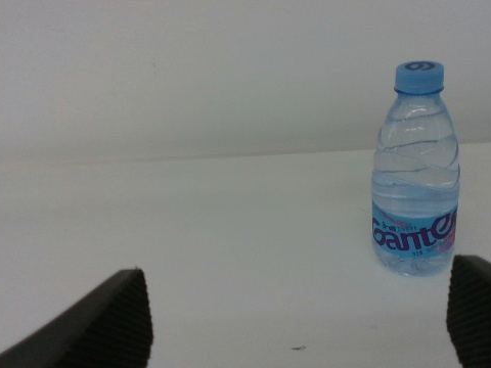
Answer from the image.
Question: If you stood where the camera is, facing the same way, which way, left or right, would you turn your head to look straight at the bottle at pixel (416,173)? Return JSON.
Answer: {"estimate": "right"}

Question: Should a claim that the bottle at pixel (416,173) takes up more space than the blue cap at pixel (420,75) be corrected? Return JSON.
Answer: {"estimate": "no"}

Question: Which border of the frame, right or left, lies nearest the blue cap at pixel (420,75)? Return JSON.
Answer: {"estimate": "right"}

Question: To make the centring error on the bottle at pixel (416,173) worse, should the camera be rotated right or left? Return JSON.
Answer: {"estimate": "left"}

